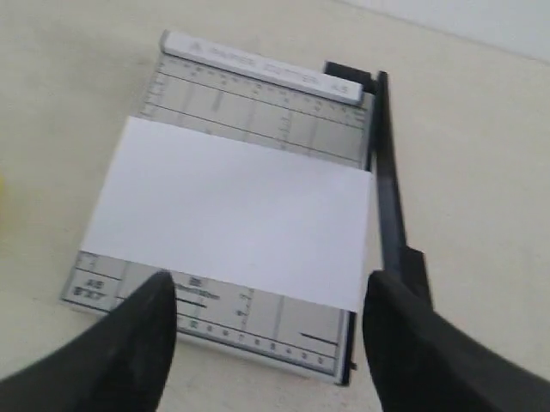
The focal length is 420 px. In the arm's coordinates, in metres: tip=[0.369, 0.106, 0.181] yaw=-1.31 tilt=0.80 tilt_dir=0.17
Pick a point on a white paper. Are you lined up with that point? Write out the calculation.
White paper: at (198, 203)
Going straight down, the gripper lands at: (240, 346)
Gap right in the image ≈ -0.034 m
Gap up in the image ≈ 0.092 m
Image right, in the arm's axes = (cos(yaw), sin(yaw)) = (cos(-1.31), sin(-1.31)) = (0.258, -0.966)
Image up, in the arm's axes = (-sin(yaw), cos(yaw)) = (0.966, 0.258)
Move = gap right × image right + gap up × image up = -0.034 × (0.258, -0.966) + 0.092 × (0.966, 0.258) = (0.080, 0.057) m
Goal = tip + move = (0.369, 0.106) + (0.080, 0.057) = (0.449, 0.163) m
Distance to move = √(0.080² + 0.057²) = 0.098 m
Lined up (within 0.02 m)? 0.098 ≥ 0.02, so no
